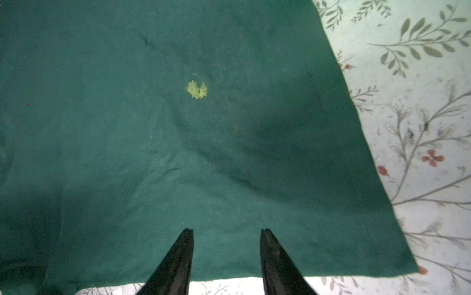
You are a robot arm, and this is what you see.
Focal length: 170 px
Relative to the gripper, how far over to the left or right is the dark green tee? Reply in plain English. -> The horizontal offset in the image from the tool tip to the dark green tee is 12.8 centimetres to the left.
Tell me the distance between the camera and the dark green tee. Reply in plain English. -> The estimated depth of the dark green tee from the camera is 21.8 centimetres.
